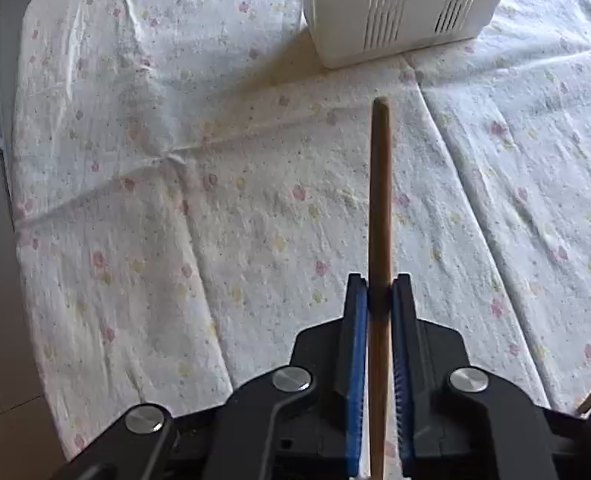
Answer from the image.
Prompt: At what distance from the camera does the surface at (139,302) appear (inches)? Roughly is fine. Digits only.
Response: 11

Prompt: How far off is the surface at (177,208) from whoever took this picture (inches)? Roughly is fine. Digits only.
Response: 12

Prompt: Depth to the surface at (262,406), please. In inches, please. Roughly is fine. Digits only.
Response: 3

Prompt: The surface at (23,413) farther than the surface at (544,150) by (inches)? Roughly is fine. Digits only.
Response: 27

Prompt: Which is closer to the camera if you compare the surface at (18,340) and the surface at (288,388)?
Response: surface at (288,388)

